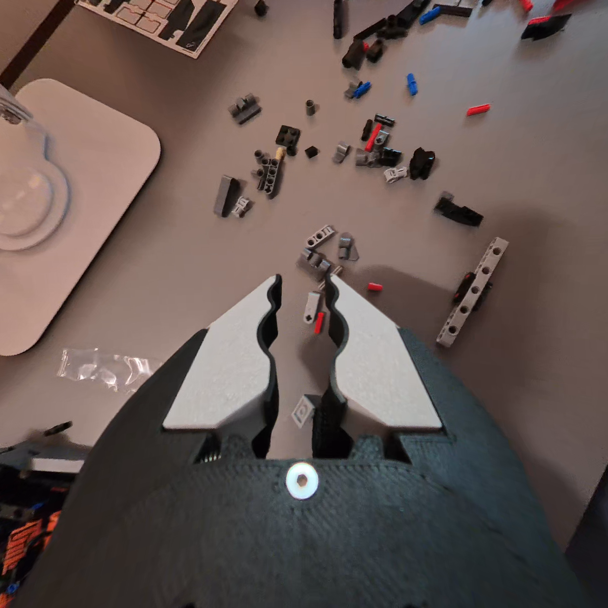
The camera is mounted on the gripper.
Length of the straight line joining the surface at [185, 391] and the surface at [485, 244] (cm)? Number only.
21.4
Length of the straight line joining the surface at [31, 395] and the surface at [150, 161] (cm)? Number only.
21.4
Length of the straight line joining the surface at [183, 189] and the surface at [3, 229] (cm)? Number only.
15.2
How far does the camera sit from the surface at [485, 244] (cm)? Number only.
18.7
